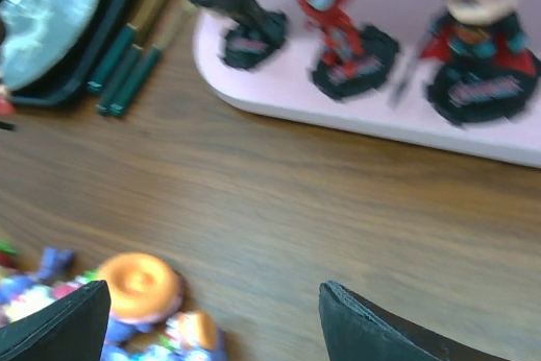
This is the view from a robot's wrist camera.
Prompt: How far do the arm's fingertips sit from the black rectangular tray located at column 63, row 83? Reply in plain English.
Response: From the end effector fingertips to the black rectangular tray located at column 63, row 83 it is 412 millimeters.

